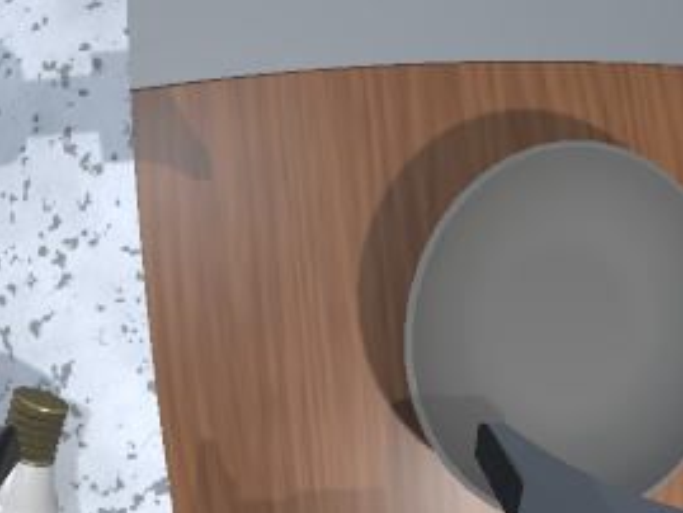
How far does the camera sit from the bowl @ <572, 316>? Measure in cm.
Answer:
I'd estimate 27.2 cm.
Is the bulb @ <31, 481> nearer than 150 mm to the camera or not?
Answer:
no
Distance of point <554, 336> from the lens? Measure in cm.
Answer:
The camera is 27.0 cm from point <554, 336>.
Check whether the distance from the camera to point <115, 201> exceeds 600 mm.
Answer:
no
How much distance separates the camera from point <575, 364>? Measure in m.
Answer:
Somewhere near 0.271 m.
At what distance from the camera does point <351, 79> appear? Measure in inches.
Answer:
Its depth is about 10.7 in.
